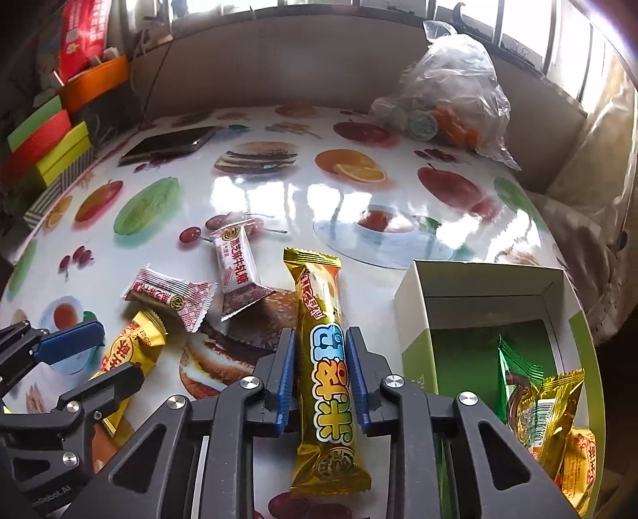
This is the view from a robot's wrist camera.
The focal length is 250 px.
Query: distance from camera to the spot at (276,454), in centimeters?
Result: Around 9.2 centimeters
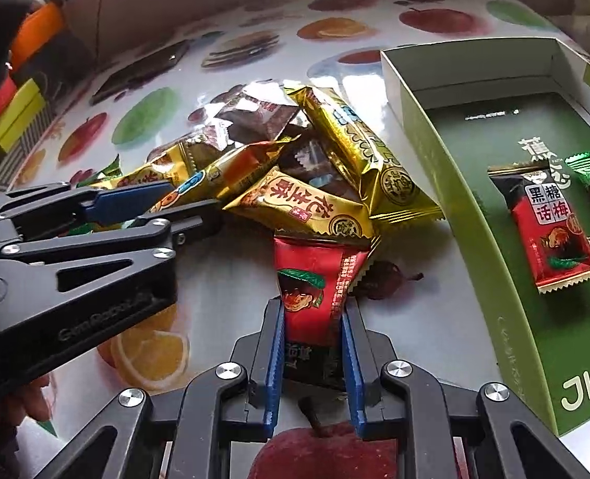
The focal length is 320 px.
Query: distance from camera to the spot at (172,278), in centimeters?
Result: Around 9.8 centimeters
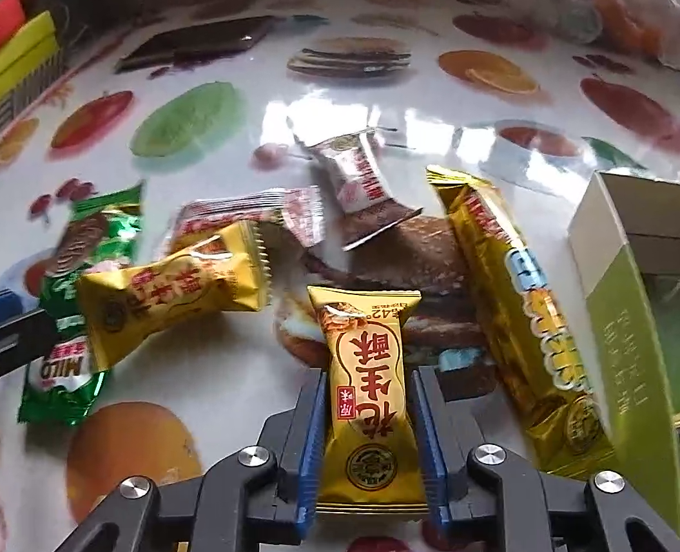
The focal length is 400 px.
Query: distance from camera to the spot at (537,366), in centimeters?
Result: Around 10.5 centimeters
